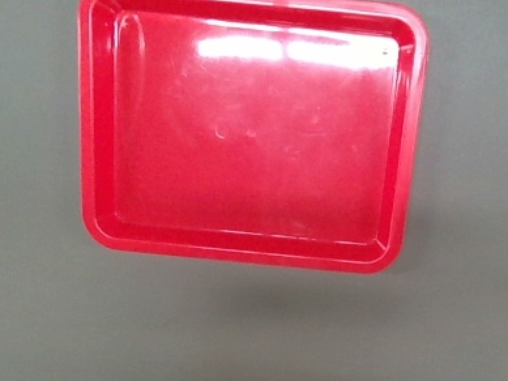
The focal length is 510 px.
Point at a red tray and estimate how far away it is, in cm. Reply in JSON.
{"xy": [98, 107], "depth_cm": 50.2}
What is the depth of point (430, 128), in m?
0.523
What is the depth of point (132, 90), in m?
0.518
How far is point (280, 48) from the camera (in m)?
0.504
